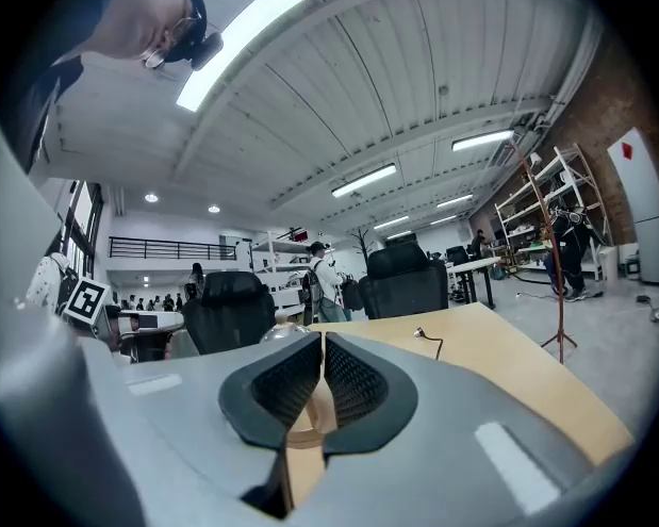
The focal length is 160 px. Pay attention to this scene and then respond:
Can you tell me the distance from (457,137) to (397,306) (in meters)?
2.328

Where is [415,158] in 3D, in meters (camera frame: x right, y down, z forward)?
(1.198, -1.446, 1.834)

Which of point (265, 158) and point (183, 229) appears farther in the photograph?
point (183, 229)

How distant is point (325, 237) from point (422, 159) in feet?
7.989

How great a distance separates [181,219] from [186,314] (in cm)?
630.0

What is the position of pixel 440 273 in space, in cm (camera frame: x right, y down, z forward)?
(42.9, 3.9, 55.7)

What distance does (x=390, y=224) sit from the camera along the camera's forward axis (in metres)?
3.384

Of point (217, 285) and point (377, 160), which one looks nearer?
point (217, 285)

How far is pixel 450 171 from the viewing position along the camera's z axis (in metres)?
2.207

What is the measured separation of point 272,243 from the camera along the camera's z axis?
5.760ft

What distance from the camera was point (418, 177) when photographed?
7.730ft

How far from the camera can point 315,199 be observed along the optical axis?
2.557 metres

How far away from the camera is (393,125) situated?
4.162ft

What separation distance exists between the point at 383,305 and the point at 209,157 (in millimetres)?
1923

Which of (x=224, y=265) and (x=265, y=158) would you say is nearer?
(x=265, y=158)

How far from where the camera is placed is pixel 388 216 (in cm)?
336.4

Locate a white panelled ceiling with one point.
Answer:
(413, 76)

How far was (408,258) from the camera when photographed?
61.3cm
